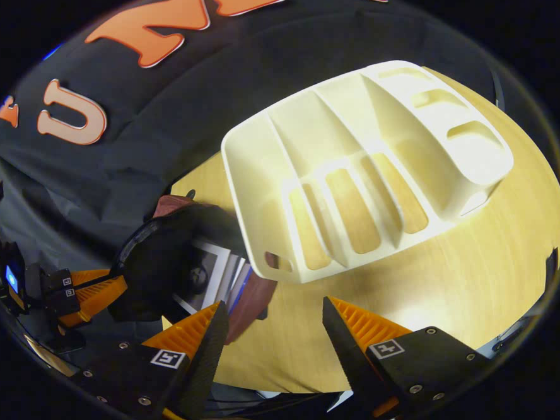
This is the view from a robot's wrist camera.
The spot at (222, 99) and the bookshelf at (357, 176) differ in depth, and the closer of them is the bookshelf at (357, 176).
The spot at (298, 306) is at a depth of 0.329 m.
From the viewpoint of this photo, the spot at (379, 82) is 0.208 m away.
The distance of the bookshelf at (357, 176) from the spot at (260, 144) is about 0.189 m.
